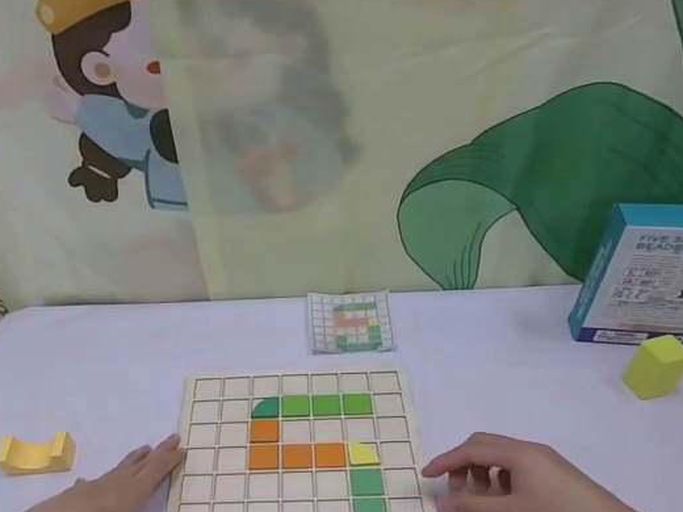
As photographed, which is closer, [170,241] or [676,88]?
[676,88]

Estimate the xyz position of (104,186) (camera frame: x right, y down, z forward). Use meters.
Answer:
(-0.239, -0.079, 0.605)

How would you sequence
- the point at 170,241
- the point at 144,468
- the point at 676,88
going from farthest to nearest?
the point at 170,241 > the point at 676,88 > the point at 144,468

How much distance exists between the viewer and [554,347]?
651 millimetres

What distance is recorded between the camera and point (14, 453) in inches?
20.06

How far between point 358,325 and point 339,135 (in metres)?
0.23

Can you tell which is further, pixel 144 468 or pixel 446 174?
pixel 446 174

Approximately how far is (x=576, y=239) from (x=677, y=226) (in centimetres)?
12.5

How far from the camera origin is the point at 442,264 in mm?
687

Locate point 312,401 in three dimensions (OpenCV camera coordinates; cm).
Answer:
(-2.8, 15.6, 58.8)

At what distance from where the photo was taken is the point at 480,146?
0.59 m

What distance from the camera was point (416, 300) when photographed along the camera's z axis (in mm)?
700

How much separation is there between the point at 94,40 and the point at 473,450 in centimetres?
47.7

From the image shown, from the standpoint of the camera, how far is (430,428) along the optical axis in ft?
1.83

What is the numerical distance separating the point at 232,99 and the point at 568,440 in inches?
17.21

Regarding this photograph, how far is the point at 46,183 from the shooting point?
1.947 ft

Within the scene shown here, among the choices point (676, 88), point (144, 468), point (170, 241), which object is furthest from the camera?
point (170, 241)

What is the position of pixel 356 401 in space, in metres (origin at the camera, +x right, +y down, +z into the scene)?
(0.014, 0.154, 0.588)

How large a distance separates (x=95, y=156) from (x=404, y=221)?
31.5cm

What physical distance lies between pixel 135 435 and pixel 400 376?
264mm

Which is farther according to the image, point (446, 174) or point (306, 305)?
point (306, 305)

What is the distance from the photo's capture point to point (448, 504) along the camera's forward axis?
45.6 centimetres

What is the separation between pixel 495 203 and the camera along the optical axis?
0.64 metres
